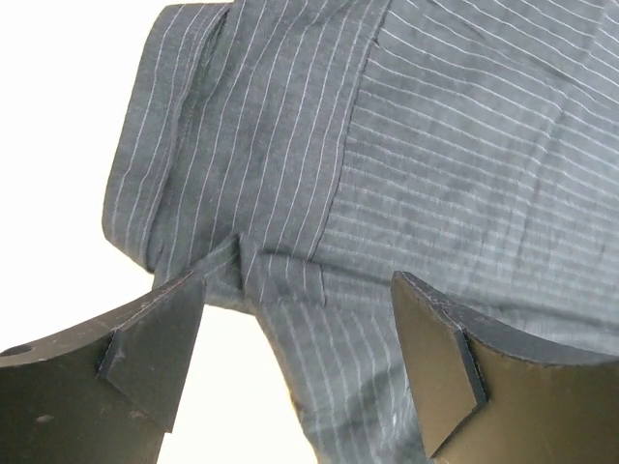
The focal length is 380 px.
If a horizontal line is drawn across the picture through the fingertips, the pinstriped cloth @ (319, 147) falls above it.
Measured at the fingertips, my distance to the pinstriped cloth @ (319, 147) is 0.13 metres.
